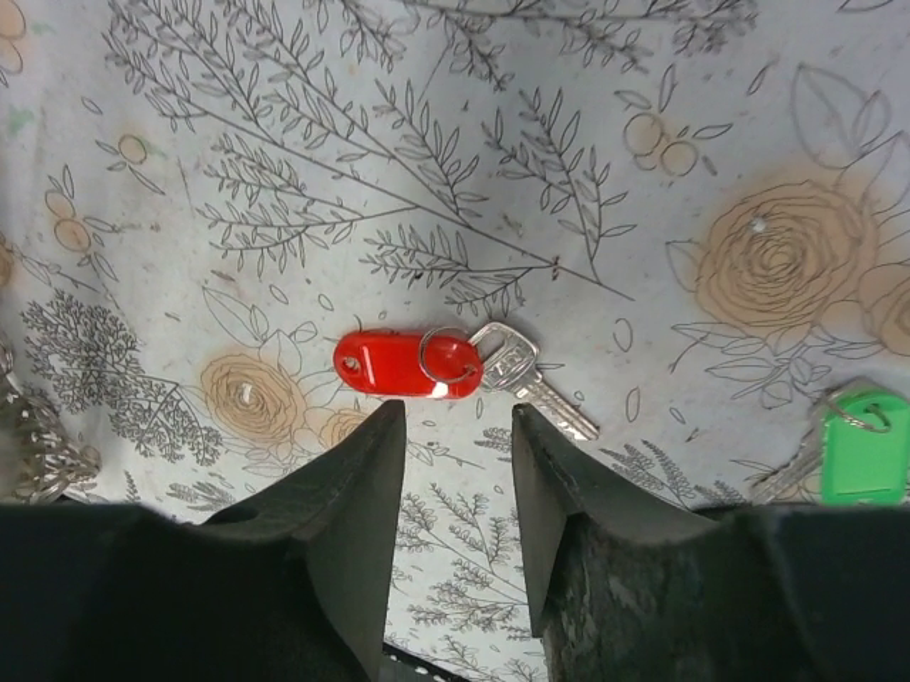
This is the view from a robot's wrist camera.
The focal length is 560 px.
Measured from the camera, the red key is 173 mm away.
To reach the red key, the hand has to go left.
